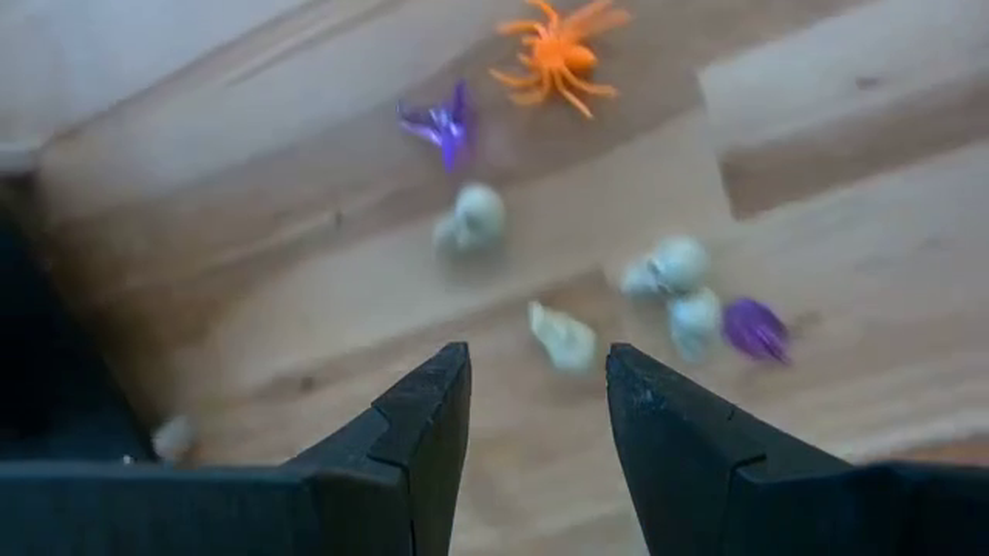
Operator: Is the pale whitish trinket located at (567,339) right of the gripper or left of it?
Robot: I'm going with right.
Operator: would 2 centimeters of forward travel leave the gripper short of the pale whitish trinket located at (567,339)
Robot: yes
